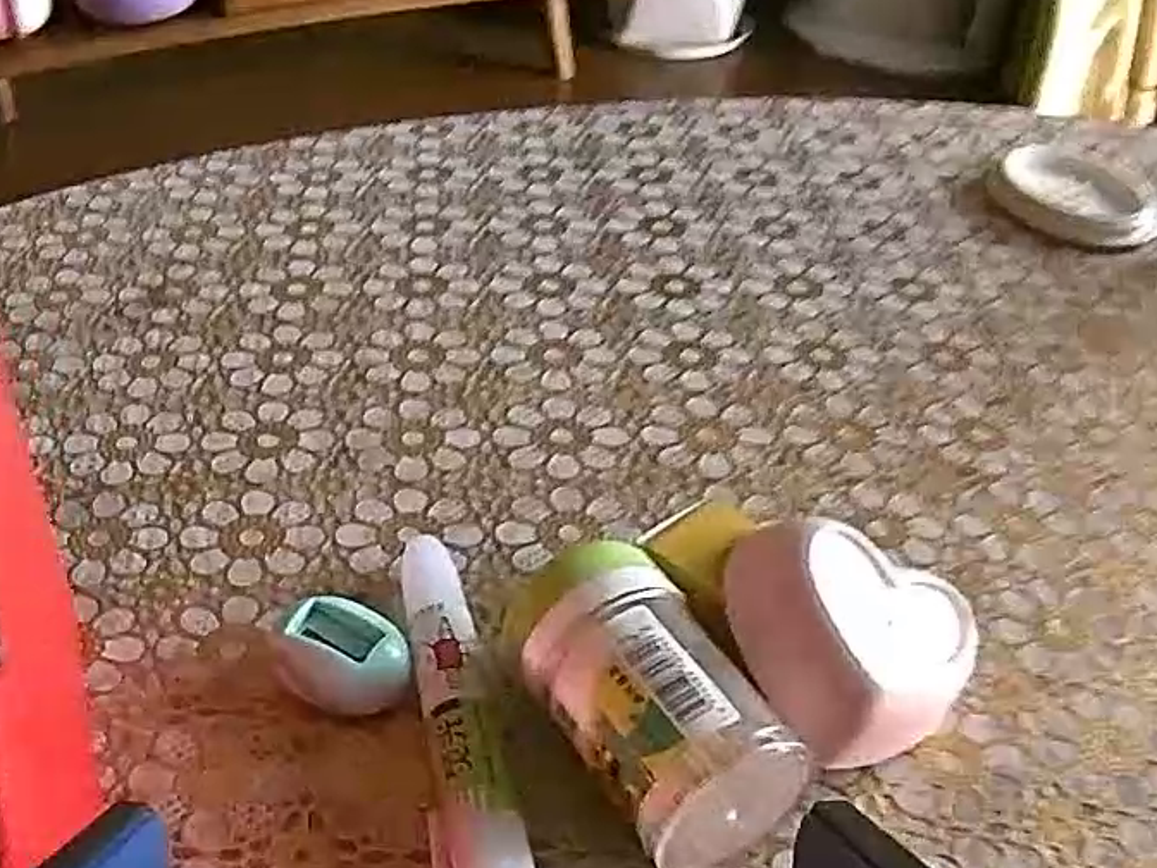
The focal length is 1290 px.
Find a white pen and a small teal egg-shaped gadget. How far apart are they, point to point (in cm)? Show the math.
White pen: at (474, 799), depth: about 29.7 cm
Small teal egg-shaped gadget: at (340, 653), depth: about 33.6 cm
Gap in the image plane: about 4.6 cm
Depth gap = 33.6 - 29.7 = 3.9 cm
Straight-line distance = sqrt(gap in the image plane^2 + depth gap^2) = sqrt(4.6^2 + 3.9^2) = 6.0 cm
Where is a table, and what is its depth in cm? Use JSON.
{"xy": [1102, 576], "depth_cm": 37.2}
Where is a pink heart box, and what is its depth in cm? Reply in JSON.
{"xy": [853, 636], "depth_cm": 30.3}
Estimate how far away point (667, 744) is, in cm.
28.1
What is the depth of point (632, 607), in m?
0.305
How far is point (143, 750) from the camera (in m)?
0.329
